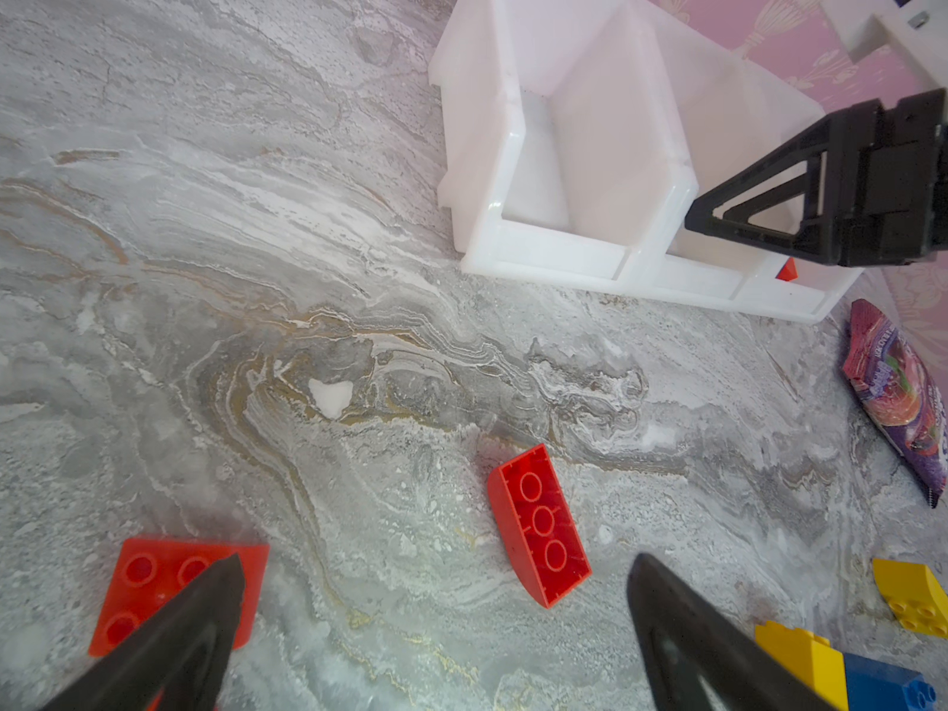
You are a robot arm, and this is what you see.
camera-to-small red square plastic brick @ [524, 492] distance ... 20.6 cm.
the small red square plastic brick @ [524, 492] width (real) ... 3.7 cm.
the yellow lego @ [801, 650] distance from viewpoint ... 24.4 cm.
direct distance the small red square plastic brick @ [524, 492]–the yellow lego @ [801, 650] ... 21.0 cm.
